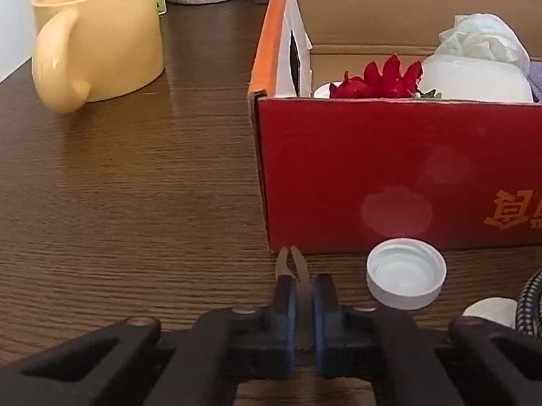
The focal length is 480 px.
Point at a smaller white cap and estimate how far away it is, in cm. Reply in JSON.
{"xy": [406, 274], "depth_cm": 17.2}
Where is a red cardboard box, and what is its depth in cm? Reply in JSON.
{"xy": [437, 177], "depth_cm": 16.5}
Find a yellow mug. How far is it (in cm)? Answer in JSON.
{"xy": [96, 42], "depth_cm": 29.0}
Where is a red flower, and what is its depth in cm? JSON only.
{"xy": [383, 79], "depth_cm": 20.7}
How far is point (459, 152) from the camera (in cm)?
15.8
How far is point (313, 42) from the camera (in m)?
0.366
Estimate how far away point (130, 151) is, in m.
0.262
